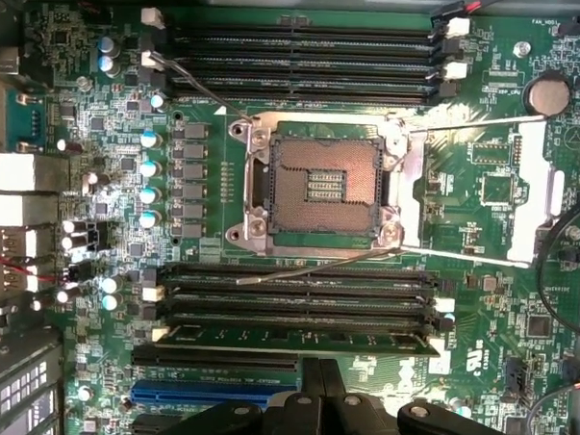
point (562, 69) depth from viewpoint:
198 mm
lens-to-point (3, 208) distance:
176 mm
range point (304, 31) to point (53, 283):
191 mm
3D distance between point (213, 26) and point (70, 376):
208 mm
